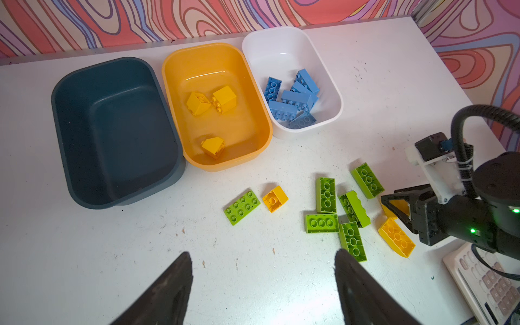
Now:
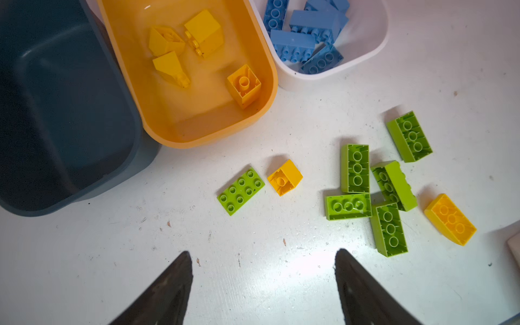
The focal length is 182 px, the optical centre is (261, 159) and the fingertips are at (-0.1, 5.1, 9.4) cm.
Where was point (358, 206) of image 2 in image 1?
[329, 224]
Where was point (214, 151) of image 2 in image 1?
[224, 177]
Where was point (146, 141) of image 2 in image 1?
[181, 163]
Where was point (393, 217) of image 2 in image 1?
[355, 232]
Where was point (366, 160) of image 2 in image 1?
[333, 189]
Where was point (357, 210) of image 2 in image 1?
[328, 226]
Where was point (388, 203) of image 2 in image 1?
[350, 222]
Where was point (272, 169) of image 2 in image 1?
[266, 192]
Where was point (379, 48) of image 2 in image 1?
[338, 114]
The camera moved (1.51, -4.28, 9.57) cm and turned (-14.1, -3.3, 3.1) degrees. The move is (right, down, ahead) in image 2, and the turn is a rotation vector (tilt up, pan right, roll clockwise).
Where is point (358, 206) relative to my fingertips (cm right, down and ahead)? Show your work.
In image 1: (329, 224)
Lens distortion: small, but non-square pixels can throw off triangulation
Depth ≈ 26.4 cm
Right of the camera ≈ 14.1 cm
Down from the camera ≈ 6.4 cm
From the fingertips = (right, down, depth) − fingertips = (14.1, 6.4, 26.4) − (-0.1, 5.1, 9.4) = (14.2, 1.3, 17.0) cm
Would closing now pinch that exact spot? no
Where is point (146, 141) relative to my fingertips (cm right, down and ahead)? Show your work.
In image 1: (181, 163)
Lens distortion: small
Without the rotation = (181, 163) rotated by (14.1, 3.3, -3.1) degrees = (191, 122)
Shift in x = 191 − 146 = 45 px
Pixels from centre = 191 − 261 = -70 px
Depth = (focal length × move right − pixels from centre × move ahead) / shift = (182 × 1.51 − (-70) × 9.57) / 45 = (274.82 − (-669.9)) / 45 = 944.72 / 45 = 21.0 cm
Right of the camera ≈ -13.3 cm
Down from the camera ≈ -1.9 cm
From the fingertips = (right, down, depth) − fingertips = (-13.3, -1.9, 21.0) − (-0.1, 5.1, 9.4) = (-13.2, -7.0, 11.6) cm
Would closing now pinch that exact spot? no
